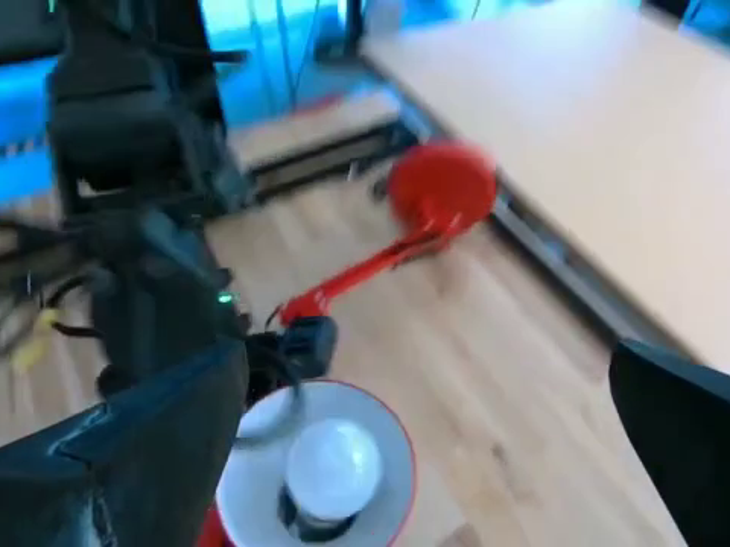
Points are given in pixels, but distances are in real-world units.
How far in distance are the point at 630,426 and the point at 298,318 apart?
1.018ft

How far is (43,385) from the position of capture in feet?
1.902

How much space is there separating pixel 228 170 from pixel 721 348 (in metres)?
0.730

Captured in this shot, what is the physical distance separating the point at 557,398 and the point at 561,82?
2.323ft

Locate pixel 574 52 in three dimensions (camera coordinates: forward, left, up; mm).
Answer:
(1076, -466, 493)

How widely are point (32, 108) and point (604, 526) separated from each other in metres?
2.798

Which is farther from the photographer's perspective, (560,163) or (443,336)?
(560,163)

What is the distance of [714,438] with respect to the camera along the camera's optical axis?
7.4 centimetres

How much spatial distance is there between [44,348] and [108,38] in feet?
1.469

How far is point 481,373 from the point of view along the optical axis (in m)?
0.591

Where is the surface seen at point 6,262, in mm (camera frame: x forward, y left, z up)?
(680, 485, 16)

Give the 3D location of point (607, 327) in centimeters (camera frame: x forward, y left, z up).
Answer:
(61.9, -31.2, -6.9)

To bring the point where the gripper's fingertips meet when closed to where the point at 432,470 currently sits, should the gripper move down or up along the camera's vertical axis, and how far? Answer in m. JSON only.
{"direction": "down", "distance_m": 0.190}

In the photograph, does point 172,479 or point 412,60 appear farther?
point 412,60

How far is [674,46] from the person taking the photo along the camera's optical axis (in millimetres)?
1104

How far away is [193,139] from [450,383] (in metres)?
0.407

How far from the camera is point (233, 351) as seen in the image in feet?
0.331

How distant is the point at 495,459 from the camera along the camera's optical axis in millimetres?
526

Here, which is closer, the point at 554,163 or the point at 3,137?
the point at 554,163

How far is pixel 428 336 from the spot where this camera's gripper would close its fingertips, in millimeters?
522

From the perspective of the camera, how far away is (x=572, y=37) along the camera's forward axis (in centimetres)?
111.6

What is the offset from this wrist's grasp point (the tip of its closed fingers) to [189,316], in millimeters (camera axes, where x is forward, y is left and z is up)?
(156, 108, -4)

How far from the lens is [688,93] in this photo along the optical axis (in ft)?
3.206

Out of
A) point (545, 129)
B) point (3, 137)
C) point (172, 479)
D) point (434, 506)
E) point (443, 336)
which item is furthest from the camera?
point (3, 137)

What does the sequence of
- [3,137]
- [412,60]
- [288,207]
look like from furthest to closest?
[3,137] → [412,60] → [288,207]

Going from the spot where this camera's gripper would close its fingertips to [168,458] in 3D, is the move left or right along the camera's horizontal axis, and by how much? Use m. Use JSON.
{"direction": "left", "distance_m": 0.045}

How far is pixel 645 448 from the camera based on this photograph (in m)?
0.092
